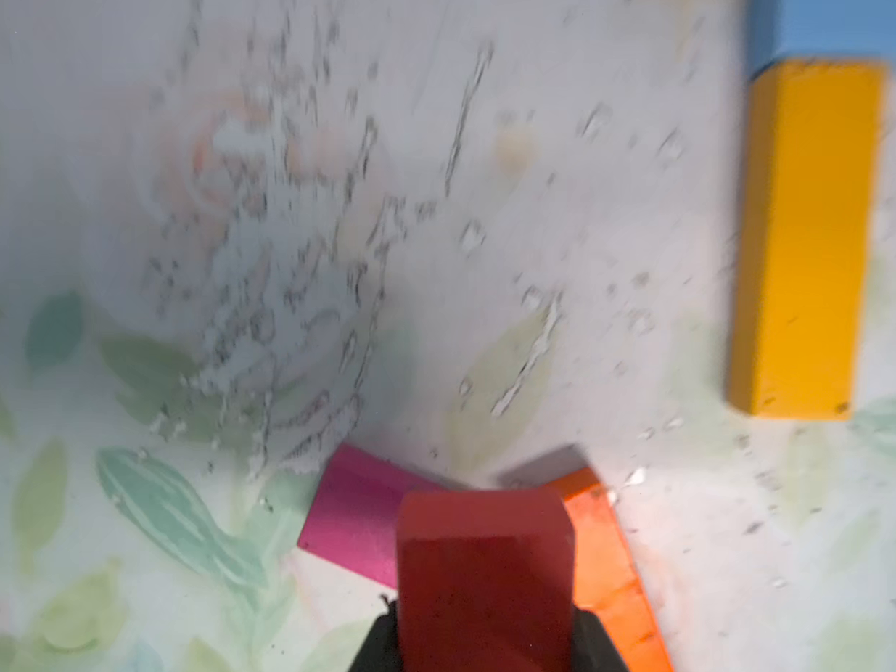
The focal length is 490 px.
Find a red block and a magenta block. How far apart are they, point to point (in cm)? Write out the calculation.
Red block: at (485, 546), depth ≈ 7.3 cm
Magenta block: at (349, 525), depth ≈ 15.2 cm
Gap in the image plane ≈ 4.9 cm
Depth gap = 15.2 - 7.3 = 7.9 cm
Total distance = √(gap in the image plane² + depth gap²) = √(4.9² + 7.9²) = 9.3 cm
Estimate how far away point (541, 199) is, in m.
0.14
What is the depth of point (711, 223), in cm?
14.5
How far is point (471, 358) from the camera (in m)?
0.15
